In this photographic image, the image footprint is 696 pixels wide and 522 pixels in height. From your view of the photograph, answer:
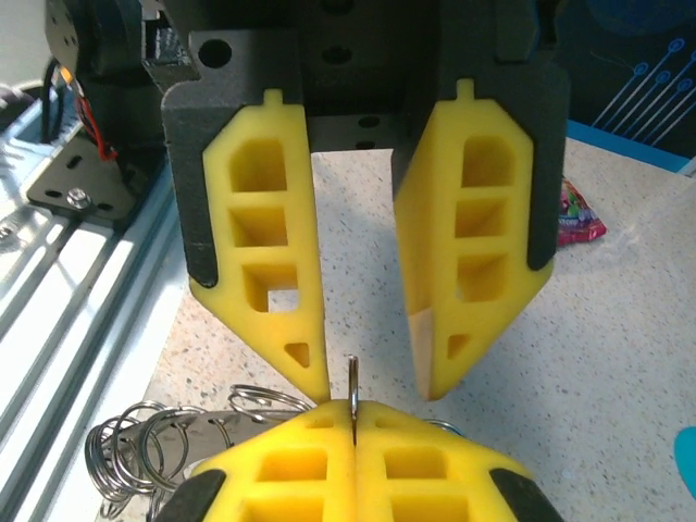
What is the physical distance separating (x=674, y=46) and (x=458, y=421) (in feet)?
1.97

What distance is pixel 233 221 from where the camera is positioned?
0.273 ft

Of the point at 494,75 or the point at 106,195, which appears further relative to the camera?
the point at 106,195

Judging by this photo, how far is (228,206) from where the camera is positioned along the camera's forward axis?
0.08 m

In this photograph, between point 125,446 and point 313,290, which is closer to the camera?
point 313,290

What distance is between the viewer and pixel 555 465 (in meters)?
0.29

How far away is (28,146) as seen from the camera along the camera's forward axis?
1.078 feet

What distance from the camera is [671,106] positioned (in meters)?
0.63

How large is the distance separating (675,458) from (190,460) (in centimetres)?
35.1

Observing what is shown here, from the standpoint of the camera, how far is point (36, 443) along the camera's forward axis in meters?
0.22

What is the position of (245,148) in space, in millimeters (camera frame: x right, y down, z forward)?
(-20, -22, 82)

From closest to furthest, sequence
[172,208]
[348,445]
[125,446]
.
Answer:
[348,445], [125,446], [172,208]

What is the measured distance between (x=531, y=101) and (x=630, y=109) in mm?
706

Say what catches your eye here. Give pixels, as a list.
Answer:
- thin metal strip [353, 381]

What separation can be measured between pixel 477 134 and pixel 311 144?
62 mm

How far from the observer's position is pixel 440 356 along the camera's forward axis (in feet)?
0.29

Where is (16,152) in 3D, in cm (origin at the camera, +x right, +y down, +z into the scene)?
(-25.4, -8.6, 32.1)

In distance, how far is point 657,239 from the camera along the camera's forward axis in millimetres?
503
